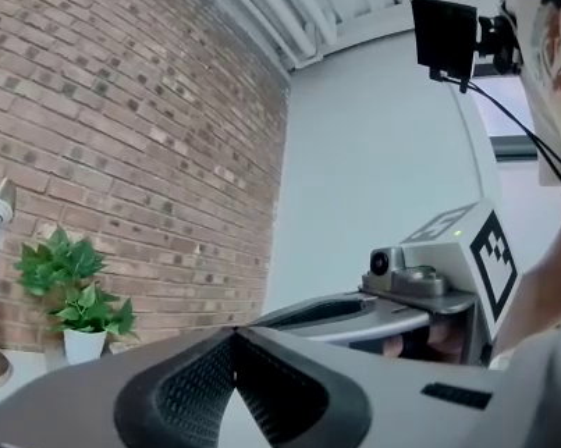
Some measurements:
Input: In this picture, how far from the camera is the spot at pixel [333, 223]?
(A) 1130 millimetres
(B) 2076 millimetres
Output: A
Input: In this picture, how far from the camera is the spot at pixel [220, 331]?
(A) 44 millimetres
(B) 93 millimetres
(C) 21 millimetres
Output: B
Input: In this picture, how far from the camera is the spot at pixel [187, 358]?
(A) 64 millimetres
(B) 40 millimetres
(C) 25 millimetres
Output: A
